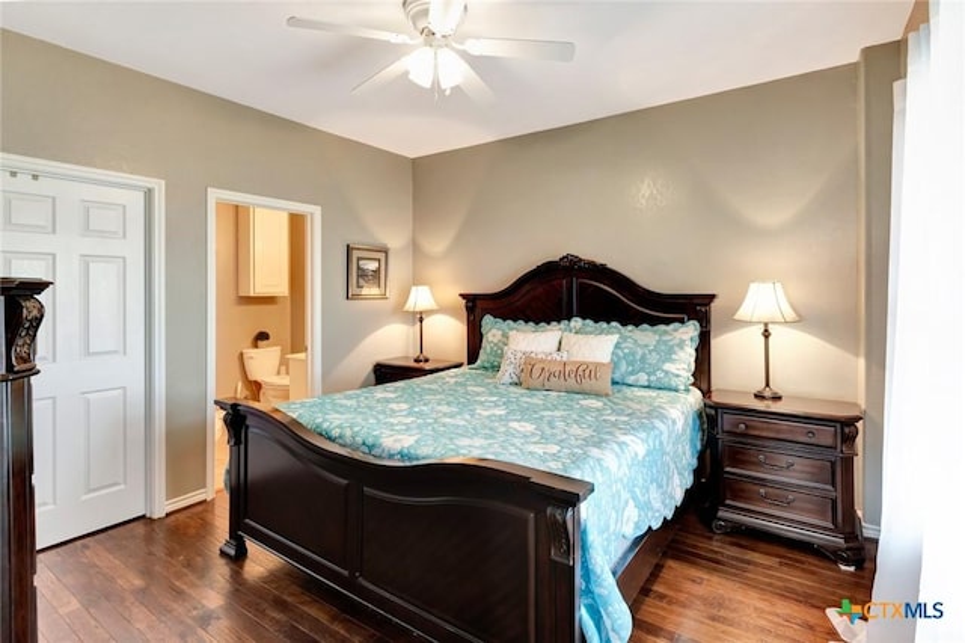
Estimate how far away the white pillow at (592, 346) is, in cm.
320.7
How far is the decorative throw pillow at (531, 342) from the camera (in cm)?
343.6
